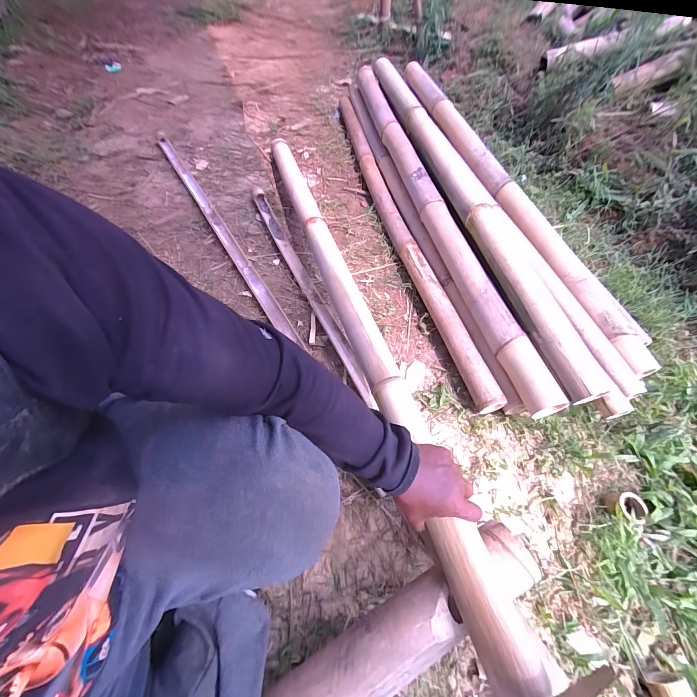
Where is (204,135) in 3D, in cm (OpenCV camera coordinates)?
(-64.5, -95.3, 141.4)

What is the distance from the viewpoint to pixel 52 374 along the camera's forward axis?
155 millimetres

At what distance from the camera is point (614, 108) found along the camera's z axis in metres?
1.266

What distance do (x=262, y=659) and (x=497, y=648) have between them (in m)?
0.295

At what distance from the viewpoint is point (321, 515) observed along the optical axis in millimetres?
268

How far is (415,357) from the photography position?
2.597ft

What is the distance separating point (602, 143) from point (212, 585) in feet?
5.495

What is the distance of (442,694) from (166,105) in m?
2.310

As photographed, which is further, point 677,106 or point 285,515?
point 677,106

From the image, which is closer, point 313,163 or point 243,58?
point 313,163

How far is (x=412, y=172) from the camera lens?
1.009 meters

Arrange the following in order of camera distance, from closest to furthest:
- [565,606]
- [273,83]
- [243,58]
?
[565,606], [273,83], [243,58]

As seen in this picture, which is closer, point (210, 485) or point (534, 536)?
point (210, 485)

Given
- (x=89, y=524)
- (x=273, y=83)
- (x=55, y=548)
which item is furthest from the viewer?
(x=273, y=83)

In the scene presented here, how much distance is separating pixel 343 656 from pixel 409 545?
0.201 meters

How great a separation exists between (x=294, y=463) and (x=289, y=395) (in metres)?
0.068

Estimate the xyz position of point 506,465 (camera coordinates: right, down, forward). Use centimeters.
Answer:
(32.3, 23.9, 64.7)

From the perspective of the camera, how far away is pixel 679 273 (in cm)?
90.3

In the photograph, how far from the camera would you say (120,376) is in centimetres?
19.1

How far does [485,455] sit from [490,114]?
161.6cm

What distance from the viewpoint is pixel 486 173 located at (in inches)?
40.87

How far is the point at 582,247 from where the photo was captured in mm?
987

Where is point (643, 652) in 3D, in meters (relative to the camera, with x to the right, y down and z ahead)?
(0.469, 0.482, 0.502)
